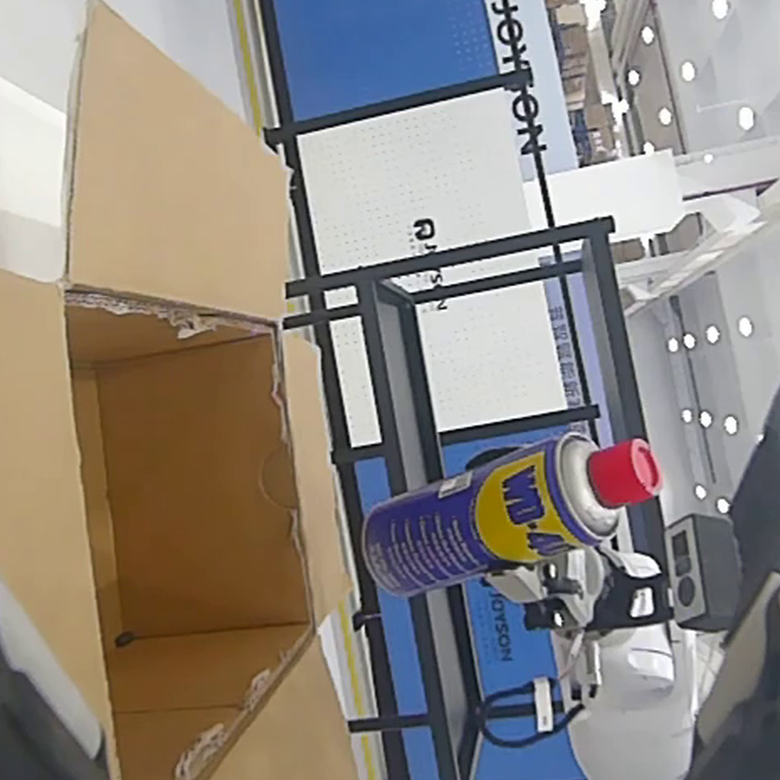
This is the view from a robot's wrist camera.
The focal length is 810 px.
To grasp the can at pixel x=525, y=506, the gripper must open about 0.061 meters.
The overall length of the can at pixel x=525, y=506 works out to 0.189 meters.
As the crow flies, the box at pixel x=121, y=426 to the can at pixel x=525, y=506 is 0.336 meters.
